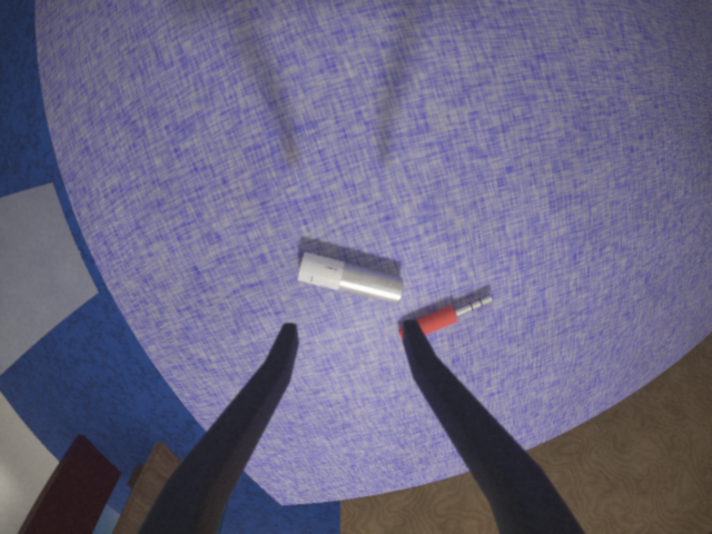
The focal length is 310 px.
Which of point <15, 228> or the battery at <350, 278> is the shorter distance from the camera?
the battery at <350, 278>
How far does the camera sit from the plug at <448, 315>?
roughly 20.8 centimeters
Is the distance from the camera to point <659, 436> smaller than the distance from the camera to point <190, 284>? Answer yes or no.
no
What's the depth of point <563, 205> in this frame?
roughly 19.1 centimeters
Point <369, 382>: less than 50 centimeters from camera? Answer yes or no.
yes
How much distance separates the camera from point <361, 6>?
roughly 14.3 centimeters
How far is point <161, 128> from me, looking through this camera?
roughly 16.5 centimeters
